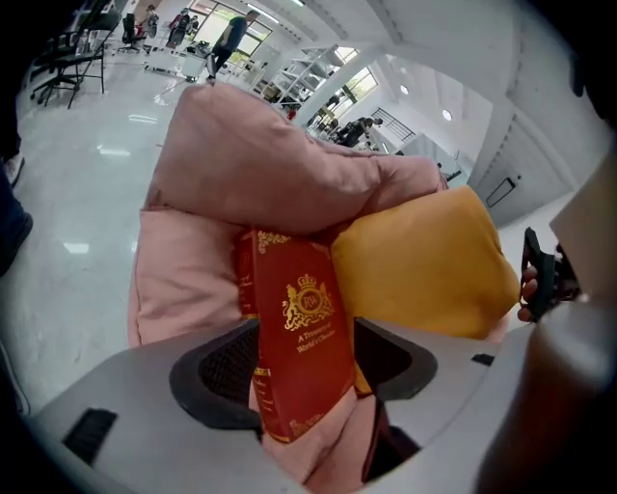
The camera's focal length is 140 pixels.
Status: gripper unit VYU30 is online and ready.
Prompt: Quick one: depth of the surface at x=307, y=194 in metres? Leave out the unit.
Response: 0.215

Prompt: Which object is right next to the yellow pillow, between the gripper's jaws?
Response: The red book

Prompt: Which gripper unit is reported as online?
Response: VYU30

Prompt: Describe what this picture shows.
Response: A gripper's two jaws are around a red book with gold decoration on a pink cushioned seat beside a yellow pillow, with a bright workspace in the background.

